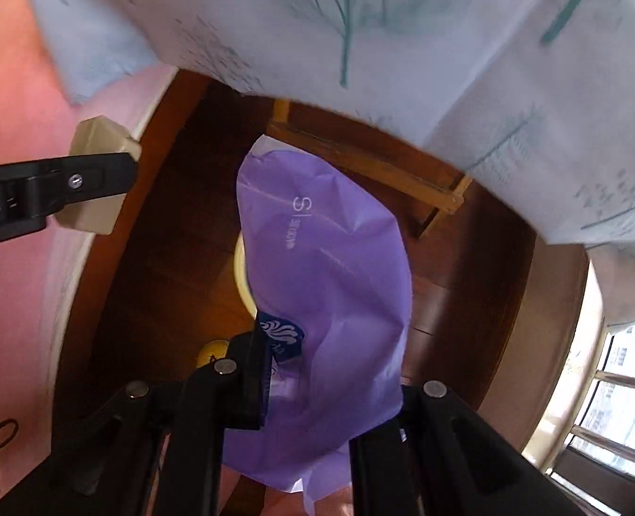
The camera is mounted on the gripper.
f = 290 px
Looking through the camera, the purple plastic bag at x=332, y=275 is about 3.1 inches away.
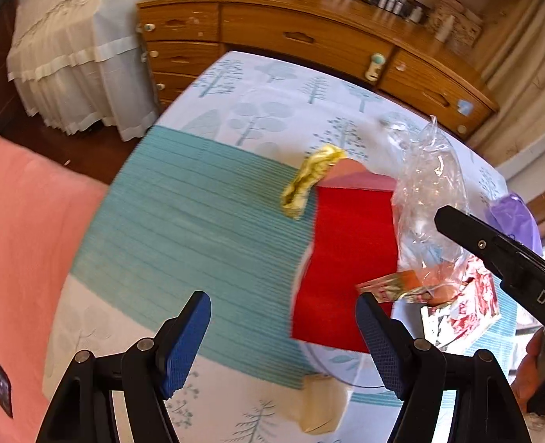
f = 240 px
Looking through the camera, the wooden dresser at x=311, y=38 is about 20.1 inches away.
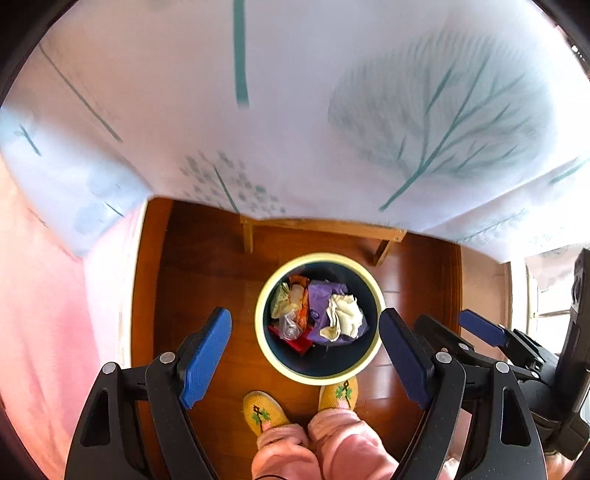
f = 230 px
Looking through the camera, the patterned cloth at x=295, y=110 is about 2.9 inches away.
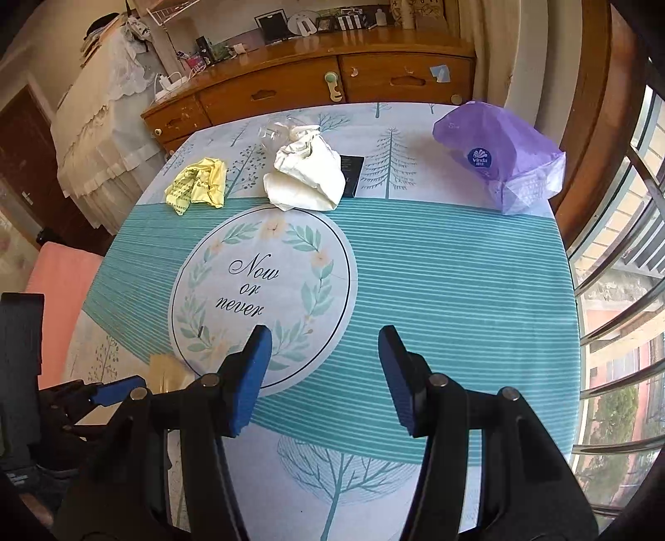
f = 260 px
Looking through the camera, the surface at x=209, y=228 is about 11.5 inches away.
